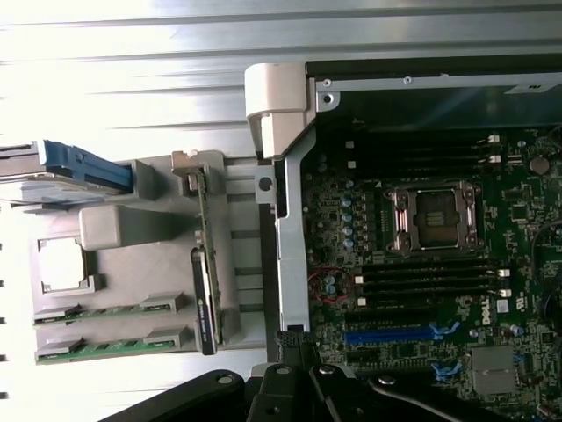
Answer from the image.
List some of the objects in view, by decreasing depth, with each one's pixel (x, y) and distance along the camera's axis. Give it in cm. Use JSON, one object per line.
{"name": "gray parts tray", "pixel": [128, 275], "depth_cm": 36.3}
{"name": "green motherboard", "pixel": [435, 258], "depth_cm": 35.7}

